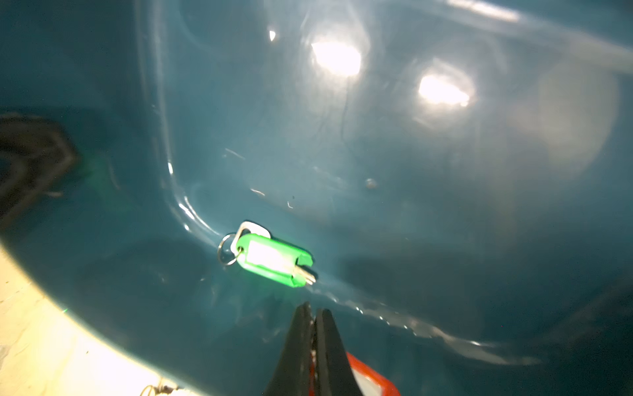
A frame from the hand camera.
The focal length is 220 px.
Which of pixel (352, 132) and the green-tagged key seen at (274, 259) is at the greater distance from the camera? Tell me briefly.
The green-tagged key seen at (274, 259) is the farther one.
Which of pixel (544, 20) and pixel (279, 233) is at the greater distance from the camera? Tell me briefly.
Pixel (279, 233) is the farther one.
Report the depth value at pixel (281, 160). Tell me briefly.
About 107 mm from the camera.
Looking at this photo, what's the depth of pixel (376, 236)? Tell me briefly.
Around 113 mm.
